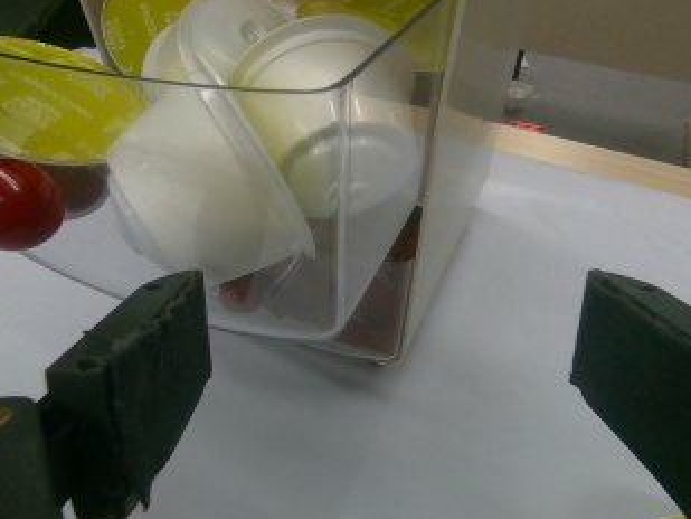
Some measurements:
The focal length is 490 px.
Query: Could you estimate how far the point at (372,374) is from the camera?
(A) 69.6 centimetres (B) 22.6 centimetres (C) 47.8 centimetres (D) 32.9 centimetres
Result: (B)
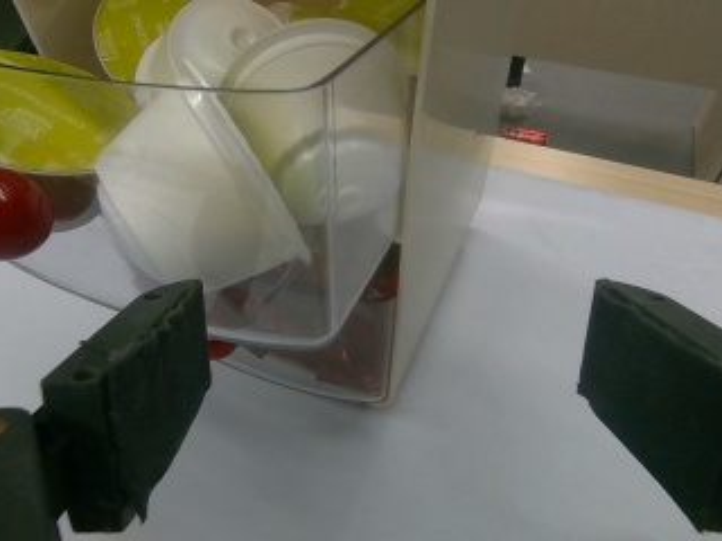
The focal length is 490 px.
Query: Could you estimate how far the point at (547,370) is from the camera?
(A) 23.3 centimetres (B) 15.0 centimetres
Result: (A)
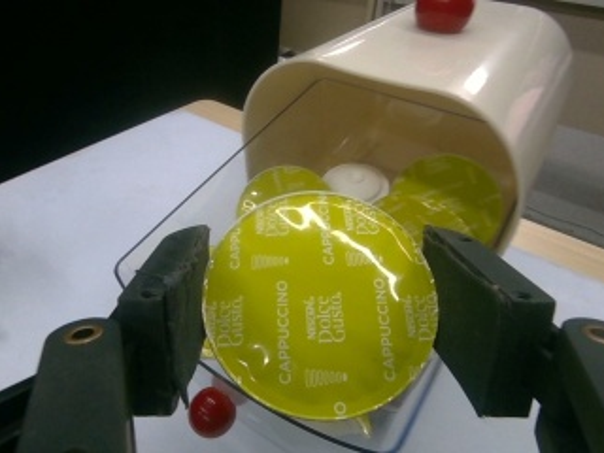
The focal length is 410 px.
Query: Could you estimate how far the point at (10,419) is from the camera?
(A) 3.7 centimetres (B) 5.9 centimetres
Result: (B)
